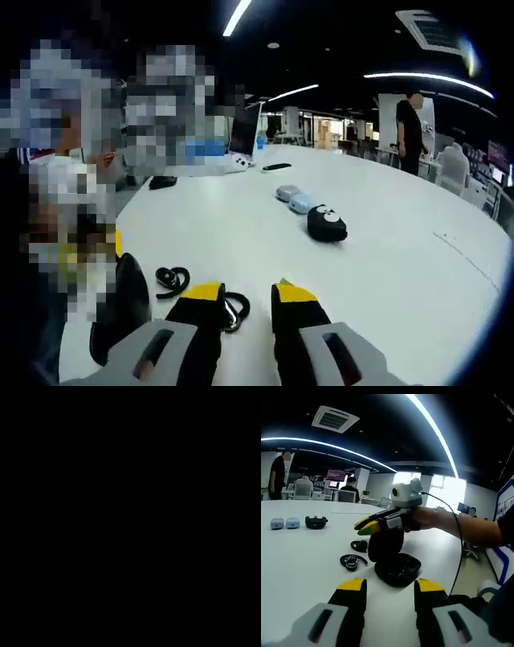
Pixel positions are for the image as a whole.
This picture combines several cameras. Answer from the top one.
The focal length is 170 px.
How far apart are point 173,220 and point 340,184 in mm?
418

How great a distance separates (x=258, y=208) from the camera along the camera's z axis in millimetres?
318

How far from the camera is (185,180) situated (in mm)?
541

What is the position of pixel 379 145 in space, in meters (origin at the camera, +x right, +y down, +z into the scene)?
(3.750, -1.674, 3.705)

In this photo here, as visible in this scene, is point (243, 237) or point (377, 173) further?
point (377, 173)

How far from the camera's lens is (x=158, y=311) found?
12.1 centimetres

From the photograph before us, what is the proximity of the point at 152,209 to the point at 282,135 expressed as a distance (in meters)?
5.71

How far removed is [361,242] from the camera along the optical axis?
0.20 metres

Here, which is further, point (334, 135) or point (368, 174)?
point (334, 135)

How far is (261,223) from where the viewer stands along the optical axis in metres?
0.27

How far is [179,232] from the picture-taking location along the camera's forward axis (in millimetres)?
252

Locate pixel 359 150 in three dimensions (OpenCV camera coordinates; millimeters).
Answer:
(3306, -1627, 4238)

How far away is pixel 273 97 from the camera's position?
16.371 feet

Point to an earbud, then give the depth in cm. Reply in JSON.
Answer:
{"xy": [233, 310], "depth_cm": 12.6}

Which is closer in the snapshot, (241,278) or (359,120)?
(241,278)

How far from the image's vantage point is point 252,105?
0.63 meters

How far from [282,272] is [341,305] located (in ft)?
0.24

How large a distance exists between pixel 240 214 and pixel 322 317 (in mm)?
242
